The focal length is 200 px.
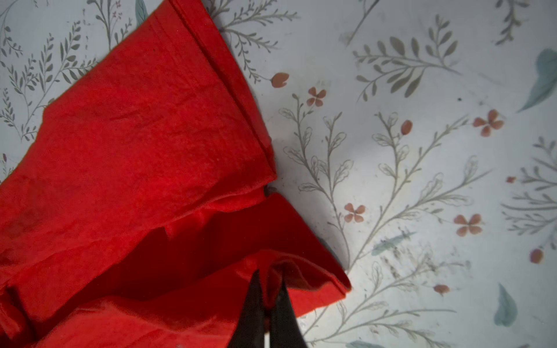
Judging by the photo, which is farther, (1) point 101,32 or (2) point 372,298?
(1) point 101,32

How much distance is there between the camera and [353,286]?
0.139 m

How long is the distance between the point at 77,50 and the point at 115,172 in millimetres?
108

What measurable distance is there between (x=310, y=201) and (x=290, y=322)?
0.266 feet

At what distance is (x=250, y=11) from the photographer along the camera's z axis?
12.8 cm

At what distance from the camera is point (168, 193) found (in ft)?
0.487

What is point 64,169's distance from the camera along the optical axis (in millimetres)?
168

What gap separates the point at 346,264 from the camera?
0.137 meters

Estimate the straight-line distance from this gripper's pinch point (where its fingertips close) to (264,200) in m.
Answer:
0.057

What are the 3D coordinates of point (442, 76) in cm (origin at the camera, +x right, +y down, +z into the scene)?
(9.6, -4.8, 10.7)

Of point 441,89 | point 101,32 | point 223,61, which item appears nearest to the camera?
point 441,89

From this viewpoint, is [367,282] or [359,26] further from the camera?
[367,282]

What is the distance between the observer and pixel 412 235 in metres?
0.124

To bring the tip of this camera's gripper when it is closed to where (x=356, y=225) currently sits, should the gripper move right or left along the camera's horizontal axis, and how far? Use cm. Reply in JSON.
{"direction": "right", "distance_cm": 6.0}

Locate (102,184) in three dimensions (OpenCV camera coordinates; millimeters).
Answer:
(-140, 12, 165)

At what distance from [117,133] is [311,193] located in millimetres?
152

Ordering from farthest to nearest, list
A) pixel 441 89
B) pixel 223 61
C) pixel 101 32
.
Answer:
pixel 101 32, pixel 223 61, pixel 441 89

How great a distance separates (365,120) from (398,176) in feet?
0.125

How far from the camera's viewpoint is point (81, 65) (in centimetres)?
17.1

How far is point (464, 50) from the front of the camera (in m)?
0.103

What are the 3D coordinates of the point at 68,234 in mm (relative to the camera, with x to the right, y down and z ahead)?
(-195, 60, 190)

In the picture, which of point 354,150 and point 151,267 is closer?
point 354,150

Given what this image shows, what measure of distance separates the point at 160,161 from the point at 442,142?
0.604 feet

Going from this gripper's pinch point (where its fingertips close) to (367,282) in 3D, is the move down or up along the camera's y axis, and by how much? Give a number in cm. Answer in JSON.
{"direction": "down", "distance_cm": 2.3}

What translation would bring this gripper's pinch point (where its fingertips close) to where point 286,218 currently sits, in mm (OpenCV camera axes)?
(14, -18, 47)

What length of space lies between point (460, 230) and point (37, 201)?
0.346 meters

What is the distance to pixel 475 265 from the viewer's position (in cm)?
11.7
